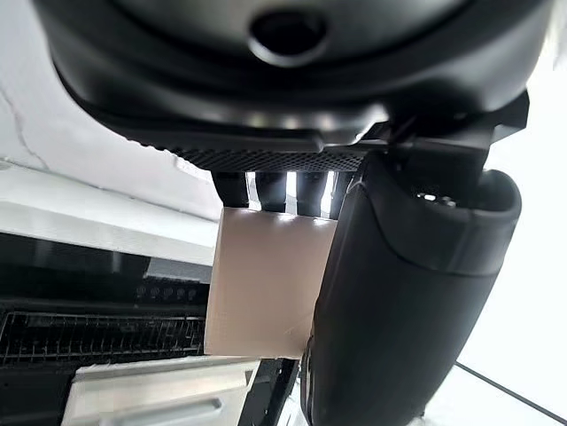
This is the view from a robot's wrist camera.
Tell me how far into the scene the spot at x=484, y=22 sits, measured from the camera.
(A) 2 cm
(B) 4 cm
(B)
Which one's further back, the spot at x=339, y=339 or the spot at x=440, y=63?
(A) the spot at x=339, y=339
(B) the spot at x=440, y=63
(A)
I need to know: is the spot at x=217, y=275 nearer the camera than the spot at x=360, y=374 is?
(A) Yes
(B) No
(B)
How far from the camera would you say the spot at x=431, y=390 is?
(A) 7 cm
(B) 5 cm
(A)
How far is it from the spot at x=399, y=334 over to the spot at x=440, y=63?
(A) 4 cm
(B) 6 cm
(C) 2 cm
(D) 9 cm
(B)
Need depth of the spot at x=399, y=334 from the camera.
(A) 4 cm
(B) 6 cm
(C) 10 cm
(B)
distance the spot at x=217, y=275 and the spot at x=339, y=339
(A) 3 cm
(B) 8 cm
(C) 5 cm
(B)
